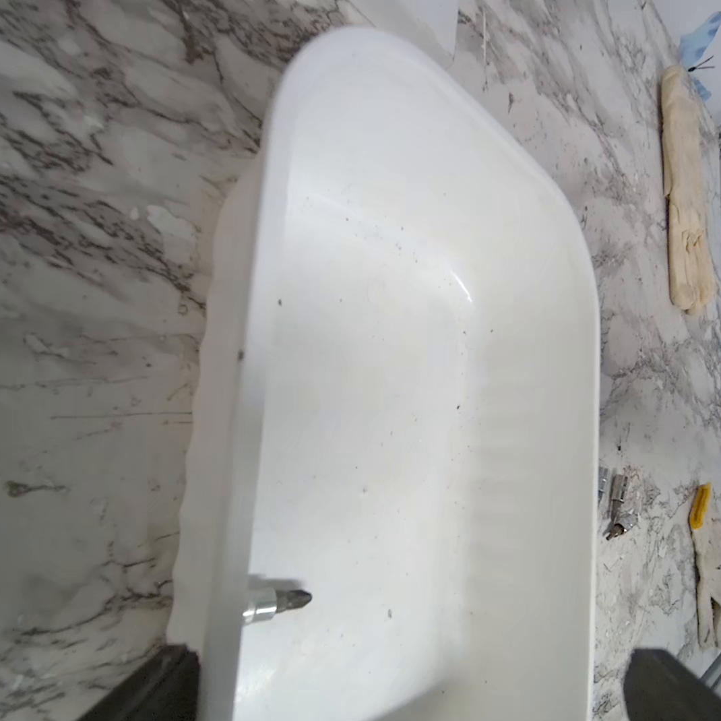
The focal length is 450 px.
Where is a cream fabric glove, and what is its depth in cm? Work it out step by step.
Position in the image: (683, 210)
Edge pixels: (680, 65), (695, 316)
Apparent size = √((695 − 680)² + (316 − 65)²) = 251 px
True size ≈ 26.7 cm
Distance = focal length × true size ÷ apparent size = 450 × 26.7 ÷ 251 = 47.9 cm
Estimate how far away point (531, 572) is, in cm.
20.8
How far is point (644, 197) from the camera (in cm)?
44.8
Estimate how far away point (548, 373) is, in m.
0.205
